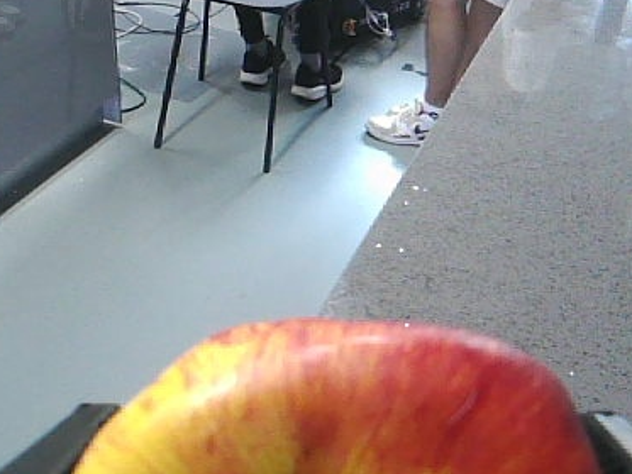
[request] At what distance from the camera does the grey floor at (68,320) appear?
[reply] 1.97m
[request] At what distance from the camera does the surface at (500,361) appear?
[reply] 0.10m
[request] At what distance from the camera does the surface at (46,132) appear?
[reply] 2.40m
